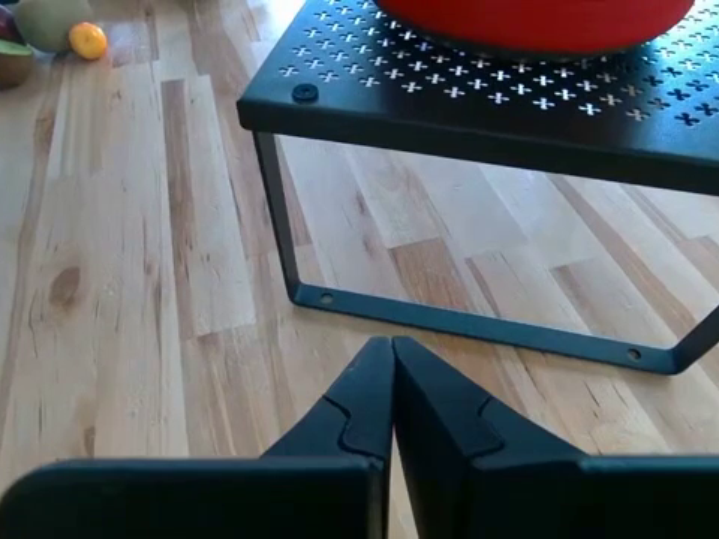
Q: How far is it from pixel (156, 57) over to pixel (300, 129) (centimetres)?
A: 36.6
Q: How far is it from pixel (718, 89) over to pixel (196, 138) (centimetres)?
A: 33.3
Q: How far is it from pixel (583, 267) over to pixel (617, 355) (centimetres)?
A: 6.3
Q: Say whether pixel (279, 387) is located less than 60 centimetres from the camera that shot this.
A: yes
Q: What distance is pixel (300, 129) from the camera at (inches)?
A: 7.1
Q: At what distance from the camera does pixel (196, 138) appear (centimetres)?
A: 38.2
